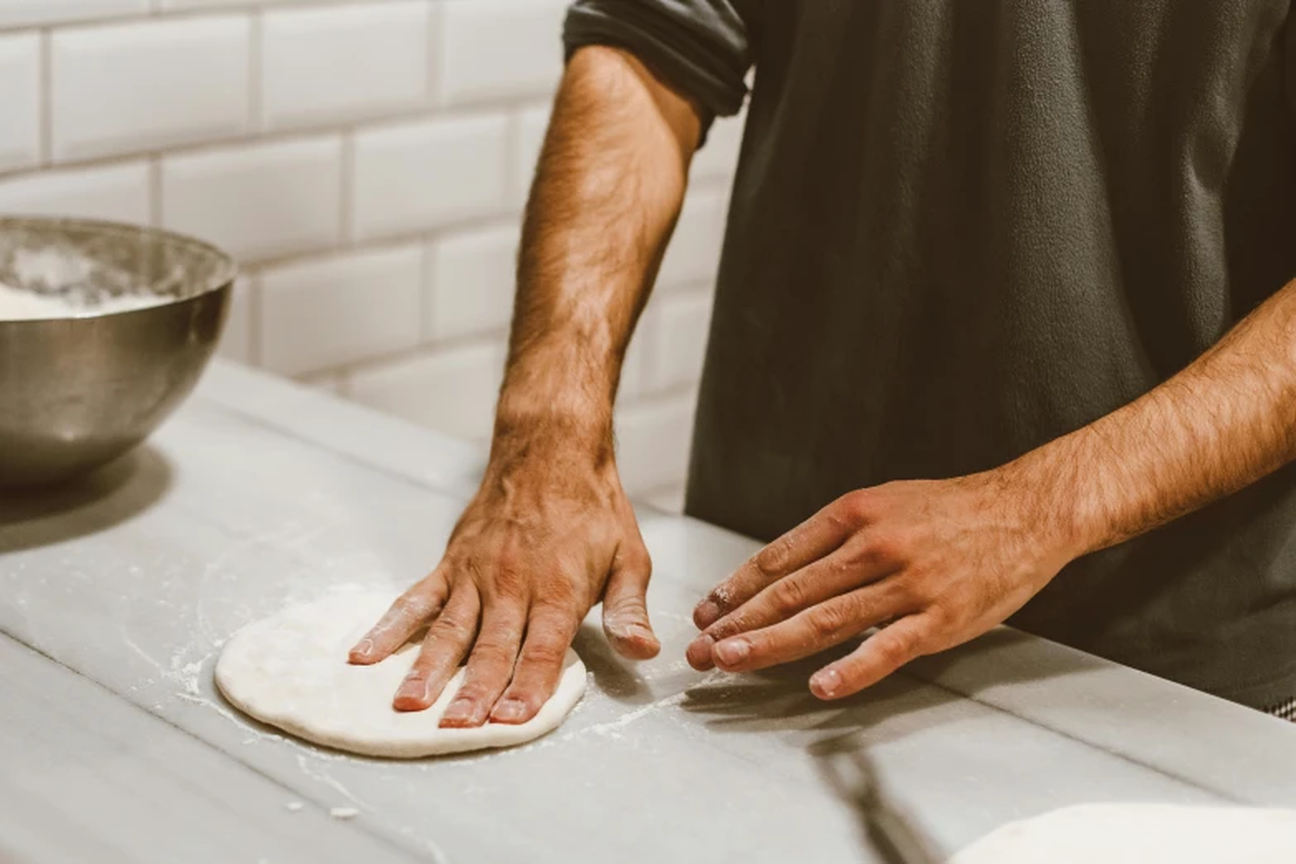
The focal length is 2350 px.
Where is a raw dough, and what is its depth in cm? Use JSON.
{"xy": [358, 697], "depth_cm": 114.1}
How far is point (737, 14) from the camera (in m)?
1.406
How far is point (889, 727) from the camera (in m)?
1.145
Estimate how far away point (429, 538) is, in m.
1.332
